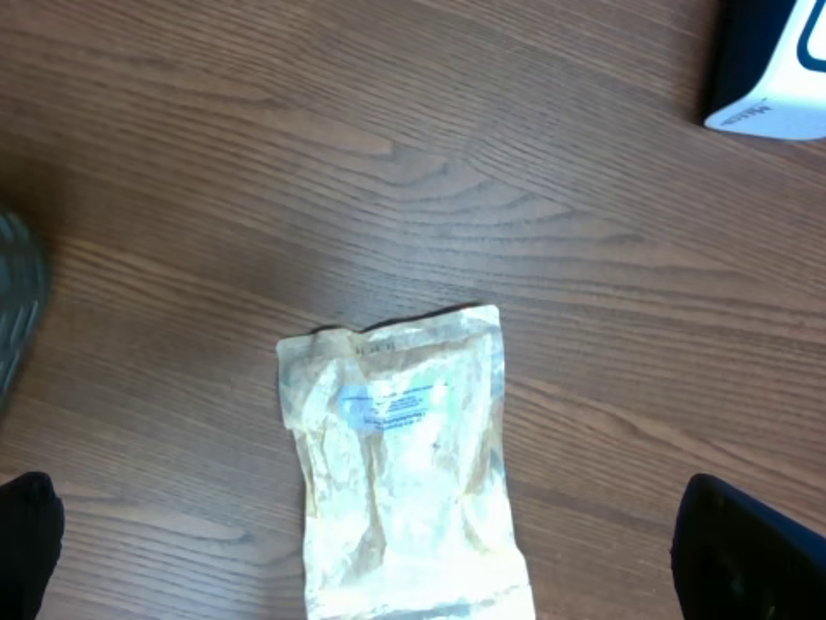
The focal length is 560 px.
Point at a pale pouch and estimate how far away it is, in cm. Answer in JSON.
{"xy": [393, 390], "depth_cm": 35.7}
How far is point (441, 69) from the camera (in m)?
0.362
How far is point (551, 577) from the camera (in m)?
0.416
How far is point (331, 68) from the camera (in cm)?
35.7
